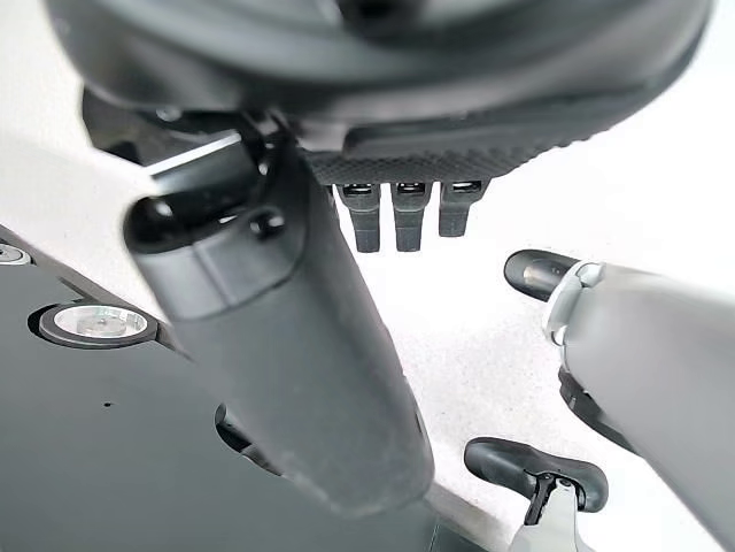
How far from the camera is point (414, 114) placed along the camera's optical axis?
54 millimetres

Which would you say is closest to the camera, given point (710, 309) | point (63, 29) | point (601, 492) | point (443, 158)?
point (63, 29)

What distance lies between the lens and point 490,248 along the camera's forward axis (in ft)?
1.68

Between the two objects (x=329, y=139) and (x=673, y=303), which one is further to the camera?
(x=673, y=303)

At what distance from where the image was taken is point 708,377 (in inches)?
4.82

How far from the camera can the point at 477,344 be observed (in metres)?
0.53

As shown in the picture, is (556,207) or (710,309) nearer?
(710,309)

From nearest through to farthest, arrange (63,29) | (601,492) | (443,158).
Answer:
(63,29) → (443,158) → (601,492)

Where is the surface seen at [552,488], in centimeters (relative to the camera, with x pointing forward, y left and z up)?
(46.5, -25.5, -27.1)

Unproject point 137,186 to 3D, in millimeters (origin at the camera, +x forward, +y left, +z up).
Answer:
(717, 471, 208)

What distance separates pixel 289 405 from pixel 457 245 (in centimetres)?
49.7

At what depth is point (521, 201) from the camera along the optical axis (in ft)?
1.62

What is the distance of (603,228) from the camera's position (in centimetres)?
46.7

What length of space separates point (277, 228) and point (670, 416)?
16.5 centimetres

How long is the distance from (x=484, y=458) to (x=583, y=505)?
0.14m

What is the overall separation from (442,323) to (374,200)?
1.398 ft

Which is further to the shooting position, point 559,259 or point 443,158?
point 559,259

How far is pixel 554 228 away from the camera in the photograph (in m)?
0.48

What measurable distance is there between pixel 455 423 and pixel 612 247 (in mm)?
339

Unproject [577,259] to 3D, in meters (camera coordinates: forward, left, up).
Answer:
(0.478, -0.295, 0.039)

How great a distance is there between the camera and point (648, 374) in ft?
0.47

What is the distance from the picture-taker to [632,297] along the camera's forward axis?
16.7cm

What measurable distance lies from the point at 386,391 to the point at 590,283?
0.636 ft
